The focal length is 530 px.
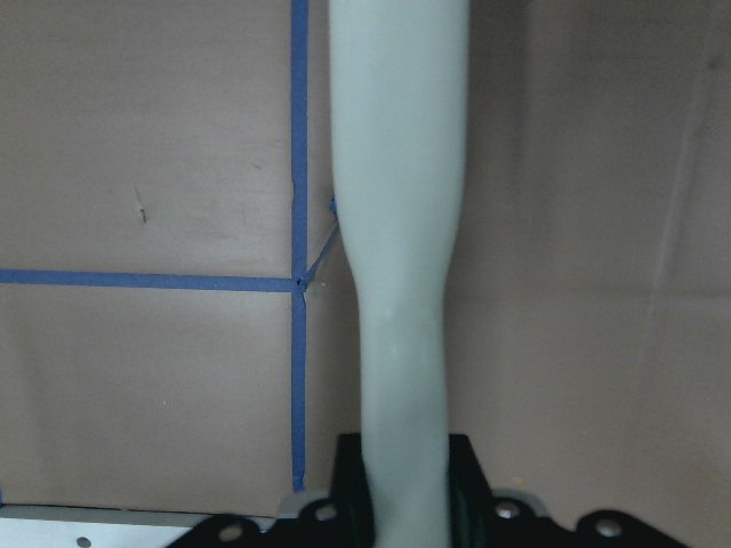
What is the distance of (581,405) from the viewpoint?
0.379 metres

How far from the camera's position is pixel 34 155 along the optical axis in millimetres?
337

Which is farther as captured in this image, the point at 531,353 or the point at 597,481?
the point at 597,481

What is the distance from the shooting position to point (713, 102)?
12.52 inches

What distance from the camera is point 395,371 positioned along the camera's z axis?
14.6cm

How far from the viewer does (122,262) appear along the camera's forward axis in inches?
14.01

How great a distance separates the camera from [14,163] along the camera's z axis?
338 millimetres

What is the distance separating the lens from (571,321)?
1.182 ft

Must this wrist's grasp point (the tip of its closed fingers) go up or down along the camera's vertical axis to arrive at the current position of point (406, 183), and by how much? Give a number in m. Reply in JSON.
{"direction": "up", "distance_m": 0.084}

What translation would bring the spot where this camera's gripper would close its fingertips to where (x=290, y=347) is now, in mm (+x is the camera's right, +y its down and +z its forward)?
(-67, -7, 211)

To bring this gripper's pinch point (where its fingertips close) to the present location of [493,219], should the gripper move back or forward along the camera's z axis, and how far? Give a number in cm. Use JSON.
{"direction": "forward", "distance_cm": 18.2}

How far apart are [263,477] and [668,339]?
308 millimetres

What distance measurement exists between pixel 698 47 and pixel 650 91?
0.115ft

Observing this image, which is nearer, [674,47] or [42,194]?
[674,47]

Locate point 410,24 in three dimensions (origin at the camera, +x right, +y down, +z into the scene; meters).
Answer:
(0.012, -0.069, 0.145)

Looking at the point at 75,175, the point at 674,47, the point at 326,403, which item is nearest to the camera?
the point at 674,47

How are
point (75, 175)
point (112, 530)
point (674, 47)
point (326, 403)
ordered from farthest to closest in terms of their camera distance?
point (112, 530), point (326, 403), point (75, 175), point (674, 47)

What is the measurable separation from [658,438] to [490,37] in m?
0.303

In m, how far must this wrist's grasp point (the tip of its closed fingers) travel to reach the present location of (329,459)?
0.253

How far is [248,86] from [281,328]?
15.9 centimetres

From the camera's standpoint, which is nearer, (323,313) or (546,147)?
(546,147)

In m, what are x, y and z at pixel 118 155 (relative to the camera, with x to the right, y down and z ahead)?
(-0.159, -0.076, 0.336)

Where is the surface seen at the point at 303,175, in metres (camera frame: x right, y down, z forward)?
(-0.041, -0.064, 0.336)

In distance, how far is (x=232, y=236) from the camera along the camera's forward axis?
1.146 feet

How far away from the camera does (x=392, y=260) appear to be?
0.489 feet

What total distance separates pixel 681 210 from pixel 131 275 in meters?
0.362

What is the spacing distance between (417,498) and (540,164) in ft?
0.811
